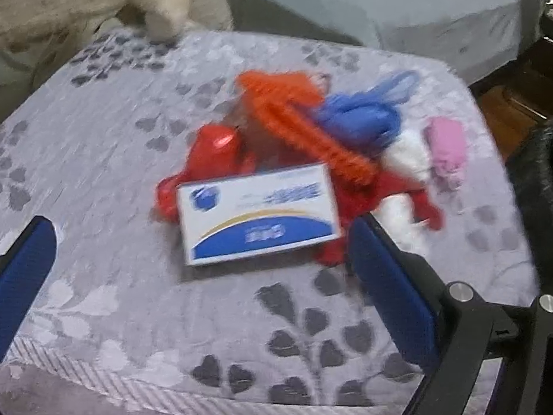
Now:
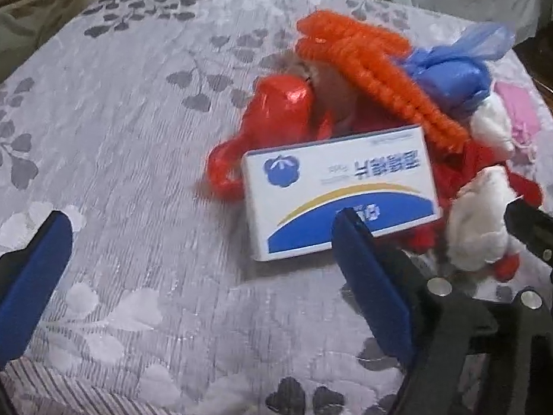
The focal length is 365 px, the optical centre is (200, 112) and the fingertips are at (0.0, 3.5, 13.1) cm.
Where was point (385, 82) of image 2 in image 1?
[293, 129]
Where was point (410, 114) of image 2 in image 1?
[316, 154]
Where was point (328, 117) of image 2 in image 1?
[251, 157]
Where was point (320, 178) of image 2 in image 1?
[236, 204]
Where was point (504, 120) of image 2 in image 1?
[419, 153]
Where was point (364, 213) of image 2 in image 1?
[270, 232]
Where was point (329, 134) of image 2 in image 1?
[250, 170]
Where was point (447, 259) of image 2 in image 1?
[352, 272]
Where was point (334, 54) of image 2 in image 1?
[254, 107]
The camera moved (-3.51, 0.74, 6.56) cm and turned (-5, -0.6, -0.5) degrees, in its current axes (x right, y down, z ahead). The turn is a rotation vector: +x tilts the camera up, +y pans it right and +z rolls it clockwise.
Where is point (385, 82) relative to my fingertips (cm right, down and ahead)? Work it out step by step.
Match in image 1: (293, 129)
Lens distortion: too large to triangulate
Depth: about 18.1 cm
Right of the camera: about 10.1 cm
Down from the camera: about -1.7 cm
From the fingertips = (right, down, depth) - fingertips = (10.1, -1.7, 18.1) - (0.0, 3.5, 13.1) = (10.1, -5.2, 5.0) cm
Would the fingertips close on that exact spot? no
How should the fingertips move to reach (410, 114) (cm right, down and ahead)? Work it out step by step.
Match in image 1: (316, 154)
Lens distortion: too large to triangulate
Depth: about 18.1 cm
Right of the camera: about 11.8 cm
Down from the camera: about 0.1 cm
From the fingertips = (right, down, depth) - fingertips = (11.8, 0.1, 18.1) - (0.0, 3.5, 13.1) = (11.8, -3.4, 5.0) cm
Would the fingertips close on that exact spot? no
